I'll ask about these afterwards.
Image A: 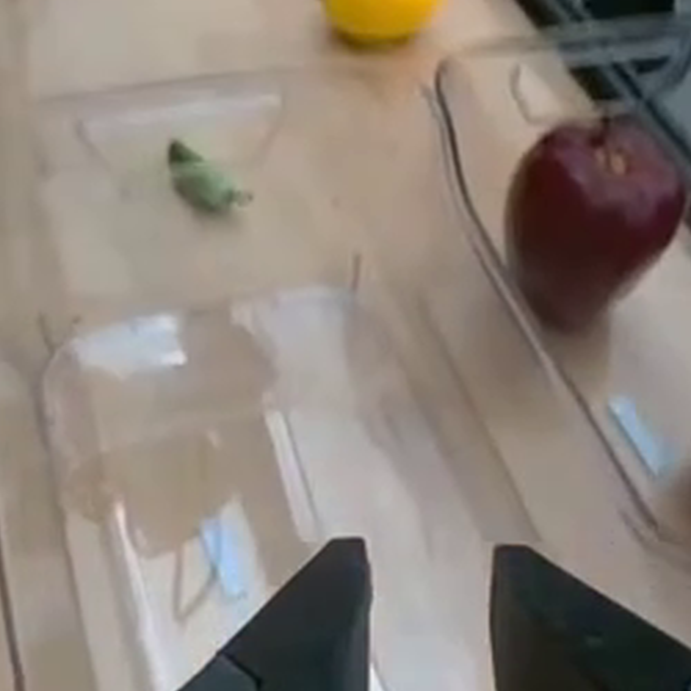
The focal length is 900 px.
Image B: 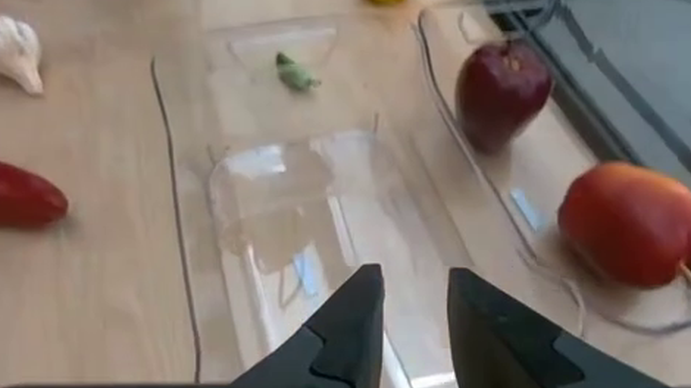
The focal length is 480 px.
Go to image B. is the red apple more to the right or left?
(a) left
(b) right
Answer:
(b) right
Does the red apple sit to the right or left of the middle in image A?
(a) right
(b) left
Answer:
(a) right
